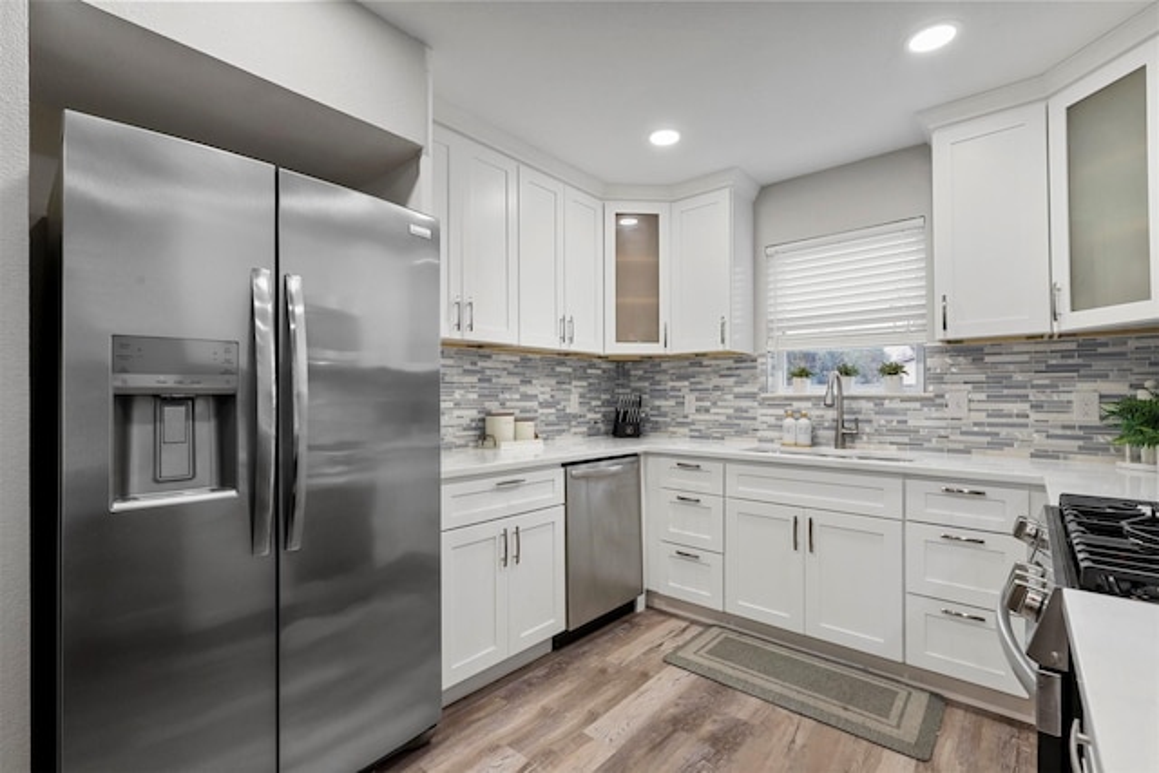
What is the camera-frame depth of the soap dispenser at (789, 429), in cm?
297.3
